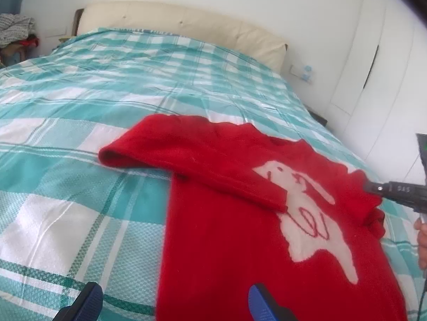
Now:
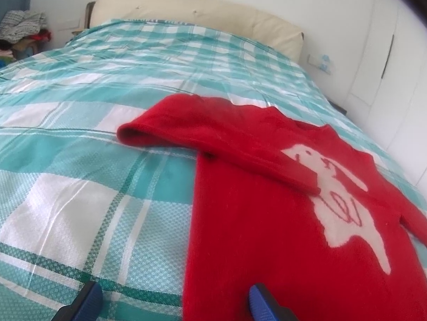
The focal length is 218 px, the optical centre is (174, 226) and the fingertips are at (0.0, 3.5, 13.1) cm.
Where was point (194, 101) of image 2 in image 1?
[171, 121]
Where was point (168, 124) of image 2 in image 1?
[145, 146]
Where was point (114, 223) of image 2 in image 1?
[95, 241]
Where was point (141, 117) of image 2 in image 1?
[120, 140]
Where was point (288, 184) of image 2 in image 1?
[256, 202]
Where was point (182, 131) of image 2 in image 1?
[158, 153]
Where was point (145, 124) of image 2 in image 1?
[124, 147]
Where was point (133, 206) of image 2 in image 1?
[113, 227]
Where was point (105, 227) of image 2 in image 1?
[88, 243]
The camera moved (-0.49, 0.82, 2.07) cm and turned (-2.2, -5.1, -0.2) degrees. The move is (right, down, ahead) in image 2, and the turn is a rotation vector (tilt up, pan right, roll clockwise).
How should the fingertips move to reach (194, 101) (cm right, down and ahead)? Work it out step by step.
Same point in image 1: (171, 121)
Lens distortion: too large to triangulate
Depth by eye ≈ 25.9 cm
Right of the camera ≈ 2.7 cm
Down from the camera ≈ -16.9 cm
Offset = (right, down, depth) - fingertips = (2.7, -16.9, 25.9) - (0.0, 3.5, 13.1) = (2.7, -20.4, 12.8) cm
Between the fingers? no
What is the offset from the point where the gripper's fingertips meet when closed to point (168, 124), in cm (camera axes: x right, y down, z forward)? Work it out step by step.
Same point in image 1: (145, 146)
Lens distortion: too large to triangulate
Depth by eye ≈ 22.0 cm
Right of the camera ≈ -0.7 cm
Down from the camera ≈ -11.1 cm
Offset = (right, down, depth) - fingertips = (-0.7, -11.1, 22.0) - (0.0, 3.5, 13.1) = (-0.7, -14.6, 8.9) cm
Between the fingers? no
